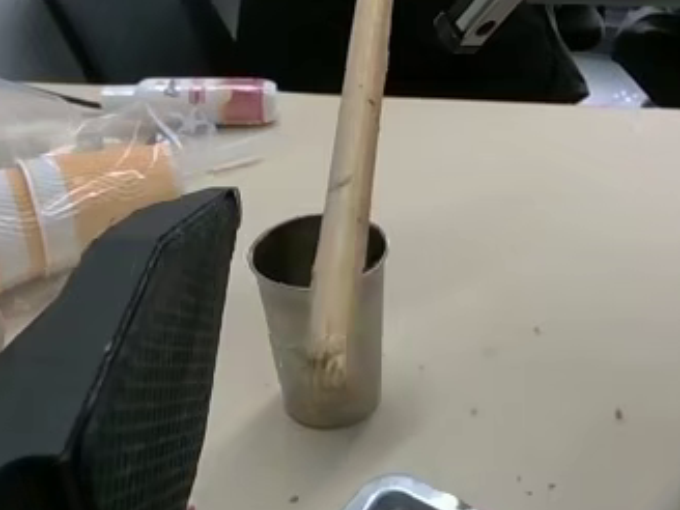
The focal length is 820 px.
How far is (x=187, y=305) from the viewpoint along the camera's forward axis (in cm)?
8.5

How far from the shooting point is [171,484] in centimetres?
8.0

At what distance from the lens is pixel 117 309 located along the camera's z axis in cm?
7.1

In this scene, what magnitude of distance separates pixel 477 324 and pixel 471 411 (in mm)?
66

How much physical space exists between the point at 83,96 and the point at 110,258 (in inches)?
30.17

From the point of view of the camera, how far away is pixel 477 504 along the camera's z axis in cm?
32.7

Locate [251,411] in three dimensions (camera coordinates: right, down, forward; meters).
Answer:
(-0.040, 0.071, 0.392)

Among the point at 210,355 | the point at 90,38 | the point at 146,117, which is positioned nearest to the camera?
the point at 210,355

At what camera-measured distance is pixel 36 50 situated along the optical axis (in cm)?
94.2

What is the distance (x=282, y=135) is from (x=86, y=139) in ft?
0.491

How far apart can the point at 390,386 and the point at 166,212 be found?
0.315 metres

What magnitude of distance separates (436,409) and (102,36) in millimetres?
750

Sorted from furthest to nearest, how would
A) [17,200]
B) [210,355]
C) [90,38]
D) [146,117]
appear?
1. [90,38]
2. [146,117]
3. [17,200]
4. [210,355]

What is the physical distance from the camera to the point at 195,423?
3.47 inches

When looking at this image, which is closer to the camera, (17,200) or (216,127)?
(17,200)

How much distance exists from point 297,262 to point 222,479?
99mm

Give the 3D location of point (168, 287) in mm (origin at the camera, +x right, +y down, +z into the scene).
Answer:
(-16, 3, 79)

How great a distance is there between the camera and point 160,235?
8.2 cm

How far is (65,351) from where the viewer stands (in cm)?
6.8

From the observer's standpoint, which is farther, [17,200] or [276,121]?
[276,121]

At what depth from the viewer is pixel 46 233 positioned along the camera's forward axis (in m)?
0.468

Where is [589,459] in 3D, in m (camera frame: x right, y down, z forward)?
(0.103, 0.084, 0.341)
